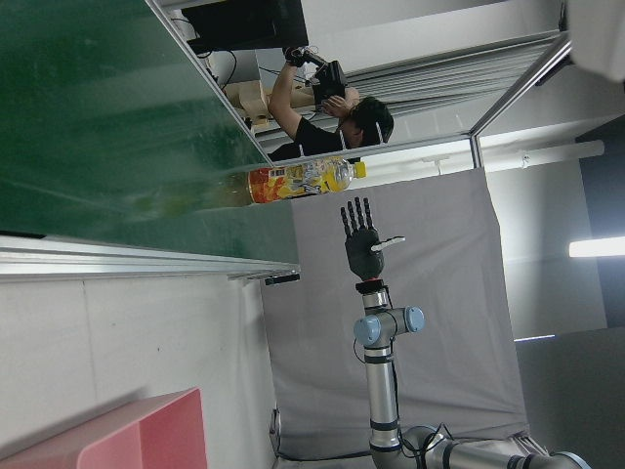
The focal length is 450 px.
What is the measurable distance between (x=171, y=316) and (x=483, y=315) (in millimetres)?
1232

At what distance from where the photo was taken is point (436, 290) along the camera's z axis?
5.631 ft

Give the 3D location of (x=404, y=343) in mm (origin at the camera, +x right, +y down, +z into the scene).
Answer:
(345, 416, 1712)

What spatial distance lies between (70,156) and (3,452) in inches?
13.71

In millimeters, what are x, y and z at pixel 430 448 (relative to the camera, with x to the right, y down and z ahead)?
(328, 606, 1268)

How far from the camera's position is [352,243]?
139.2 cm

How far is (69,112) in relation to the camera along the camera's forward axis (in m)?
0.279

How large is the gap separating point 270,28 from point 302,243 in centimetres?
79.3

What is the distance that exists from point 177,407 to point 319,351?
42.60 inches

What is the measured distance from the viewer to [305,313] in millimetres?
1749

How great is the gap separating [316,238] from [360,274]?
0.409m

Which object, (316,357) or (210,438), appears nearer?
(210,438)

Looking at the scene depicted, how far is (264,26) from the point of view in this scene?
1261 millimetres

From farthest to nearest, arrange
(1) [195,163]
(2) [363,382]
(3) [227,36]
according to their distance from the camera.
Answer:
(2) [363,382], (3) [227,36], (1) [195,163]

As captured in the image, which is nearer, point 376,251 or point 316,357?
point 376,251

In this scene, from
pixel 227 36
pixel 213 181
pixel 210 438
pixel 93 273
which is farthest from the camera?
pixel 227 36

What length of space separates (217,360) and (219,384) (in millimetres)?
59

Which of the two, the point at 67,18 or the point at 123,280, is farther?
the point at 123,280

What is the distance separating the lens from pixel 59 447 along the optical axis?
0.430 m

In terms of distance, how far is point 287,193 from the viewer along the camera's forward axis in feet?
2.832

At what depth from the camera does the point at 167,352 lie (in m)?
0.845

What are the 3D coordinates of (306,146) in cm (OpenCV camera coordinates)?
(-3.4, -38.4, 196.8)

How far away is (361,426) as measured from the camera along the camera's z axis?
1.702 m
